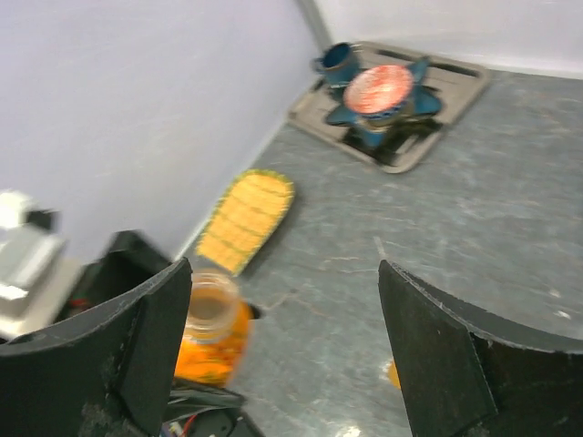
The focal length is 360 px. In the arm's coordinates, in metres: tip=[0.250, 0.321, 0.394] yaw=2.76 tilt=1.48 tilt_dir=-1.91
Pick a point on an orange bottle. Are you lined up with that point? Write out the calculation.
Orange bottle: at (217, 328)
Going straight down, the gripper lands at: (429, 394)
Offset right in the image: about -0.065 m
Offset up in the image: about -0.004 m
Image right, in the arm's axes = (cos(yaw), sin(yaw)) = (cos(2.76), sin(2.76)) = (-0.928, 0.372)
Image up, in the arm's axes = (-sin(yaw), cos(yaw)) = (-0.372, -0.928)
Move = offset right * image right + offset up * image up = -0.065 * (-0.928, 0.372) + (-0.004) * (-0.372, -0.928) = (0.062, -0.020) m
Goal = tip + move = (0.250, 0.321) + (0.062, -0.020) = (0.312, 0.301) m
Distance to move = sqrt(0.062^2 + (-0.020)^2) = 0.065 m
Lined up (within 0.02 m)? 0.065 >= 0.02, so no
